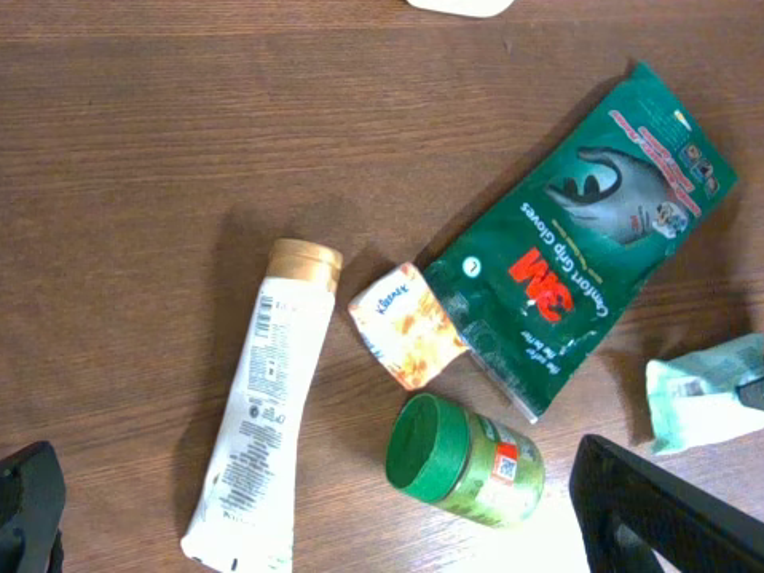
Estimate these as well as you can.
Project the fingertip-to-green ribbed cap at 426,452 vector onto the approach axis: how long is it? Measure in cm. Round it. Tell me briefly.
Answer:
Estimated 17 centimetres.
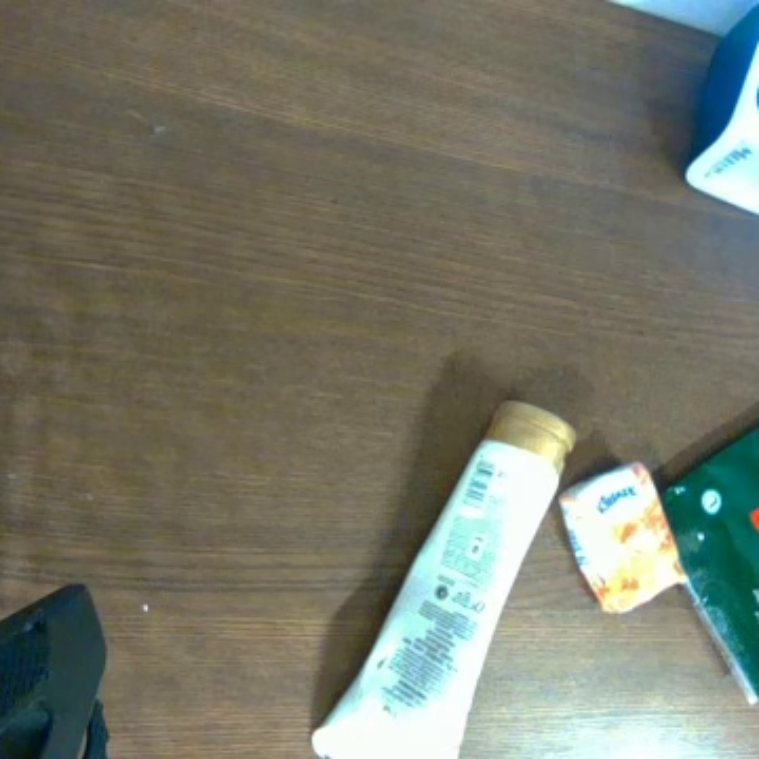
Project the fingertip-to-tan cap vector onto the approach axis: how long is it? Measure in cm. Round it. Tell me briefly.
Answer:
Estimated 25 centimetres.
